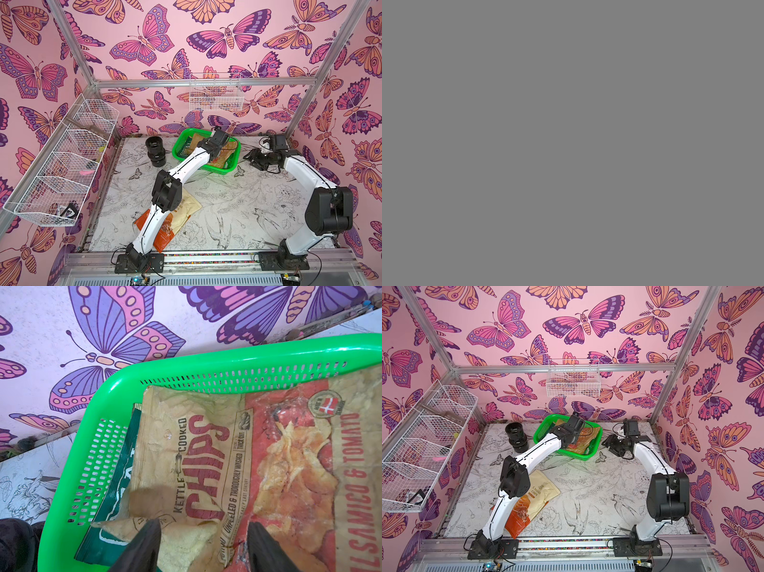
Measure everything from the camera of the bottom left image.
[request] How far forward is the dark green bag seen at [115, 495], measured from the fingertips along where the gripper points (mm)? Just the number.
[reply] 111
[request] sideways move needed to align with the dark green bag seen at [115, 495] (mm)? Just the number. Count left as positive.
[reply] 121
